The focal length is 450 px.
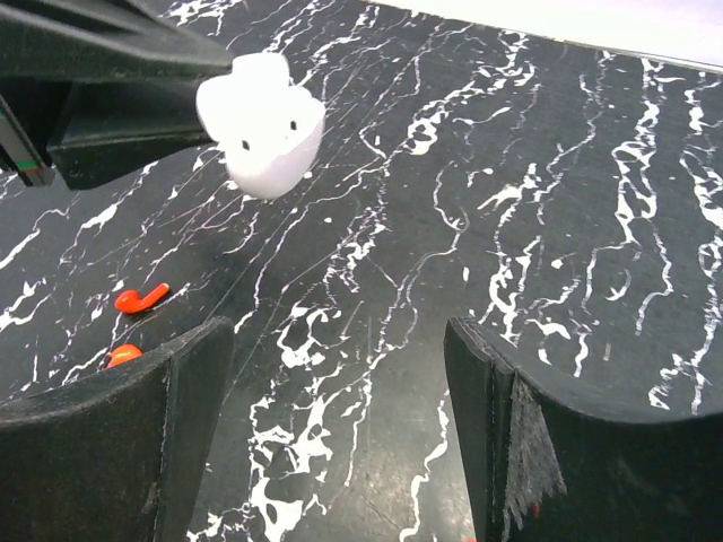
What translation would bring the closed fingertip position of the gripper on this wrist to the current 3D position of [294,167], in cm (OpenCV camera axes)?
(-1.9, -6.0, 2.9)

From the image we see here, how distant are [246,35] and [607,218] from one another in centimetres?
38.6

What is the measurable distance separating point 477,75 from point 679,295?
0.250m

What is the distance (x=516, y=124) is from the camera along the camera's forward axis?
359mm

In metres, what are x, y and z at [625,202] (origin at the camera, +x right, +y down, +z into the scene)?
(0.185, -0.051, 0.310)

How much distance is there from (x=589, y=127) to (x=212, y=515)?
14.76 inches

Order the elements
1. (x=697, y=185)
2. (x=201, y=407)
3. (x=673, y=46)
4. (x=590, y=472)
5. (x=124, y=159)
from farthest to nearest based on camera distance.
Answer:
(x=673, y=46)
(x=697, y=185)
(x=124, y=159)
(x=201, y=407)
(x=590, y=472)

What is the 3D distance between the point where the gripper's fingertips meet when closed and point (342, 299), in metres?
0.130

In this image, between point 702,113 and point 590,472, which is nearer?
point 590,472

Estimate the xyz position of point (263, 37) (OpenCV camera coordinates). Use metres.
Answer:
(-0.101, -0.243, 0.451)

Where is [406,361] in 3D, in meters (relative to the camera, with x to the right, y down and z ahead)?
(0.025, 0.050, 0.254)

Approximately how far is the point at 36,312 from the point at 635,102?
1.568 feet

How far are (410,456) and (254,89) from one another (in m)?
0.185

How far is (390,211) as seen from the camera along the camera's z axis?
1.036 ft

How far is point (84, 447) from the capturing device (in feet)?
0.213

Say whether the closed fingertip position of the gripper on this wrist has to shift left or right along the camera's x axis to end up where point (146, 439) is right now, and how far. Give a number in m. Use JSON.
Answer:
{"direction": "left", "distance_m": 0.034}

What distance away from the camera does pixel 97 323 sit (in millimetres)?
278

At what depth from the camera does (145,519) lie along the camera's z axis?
8.4 centimetres

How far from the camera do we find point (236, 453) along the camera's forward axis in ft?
0.761

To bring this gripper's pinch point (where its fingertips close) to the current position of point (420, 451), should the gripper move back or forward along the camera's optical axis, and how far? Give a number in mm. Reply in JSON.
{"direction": "forward", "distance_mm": 79}

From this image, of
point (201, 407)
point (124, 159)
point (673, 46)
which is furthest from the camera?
point (673, 46)

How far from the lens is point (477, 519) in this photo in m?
0.113

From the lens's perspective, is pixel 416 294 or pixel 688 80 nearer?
pixel 416 294

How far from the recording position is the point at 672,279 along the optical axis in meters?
0.274

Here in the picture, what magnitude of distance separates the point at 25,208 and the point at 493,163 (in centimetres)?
35.9

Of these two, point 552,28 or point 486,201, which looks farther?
point 552,28

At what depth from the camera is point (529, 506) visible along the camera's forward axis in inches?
3.19
